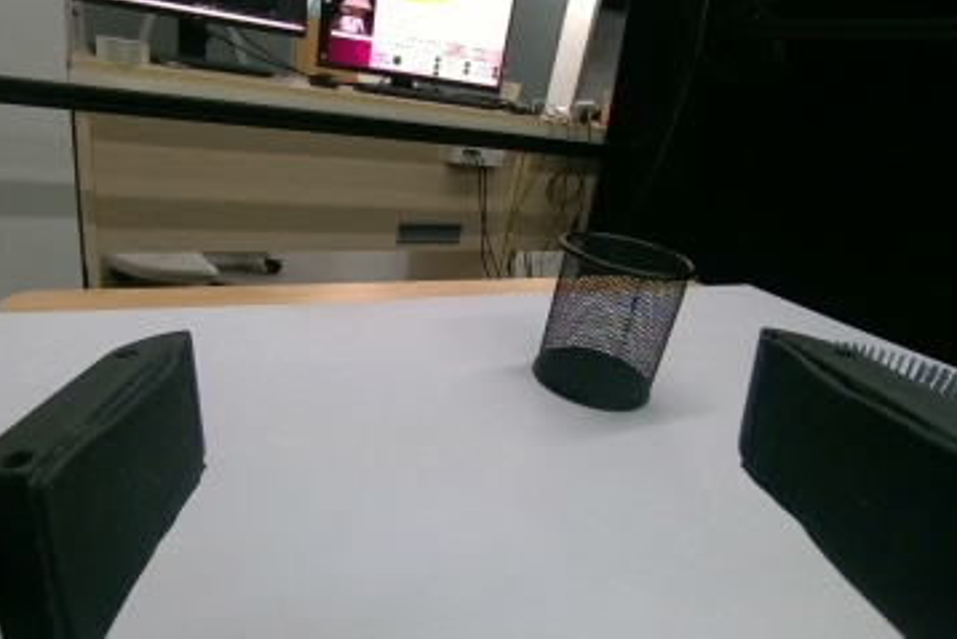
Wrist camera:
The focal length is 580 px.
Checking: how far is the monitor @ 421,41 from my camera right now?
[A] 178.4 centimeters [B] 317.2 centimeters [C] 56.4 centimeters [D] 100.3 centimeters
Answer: [A] 178.4 centimeters
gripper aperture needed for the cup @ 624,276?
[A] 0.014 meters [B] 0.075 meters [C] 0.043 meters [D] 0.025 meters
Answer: [B] 0.075 meters
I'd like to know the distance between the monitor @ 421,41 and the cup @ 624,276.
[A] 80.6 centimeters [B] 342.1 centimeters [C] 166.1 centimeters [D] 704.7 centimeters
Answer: [C] 166.1 centimeters
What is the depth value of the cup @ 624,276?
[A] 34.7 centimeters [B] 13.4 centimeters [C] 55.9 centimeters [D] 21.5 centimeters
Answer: [A] 34.7 centimeters
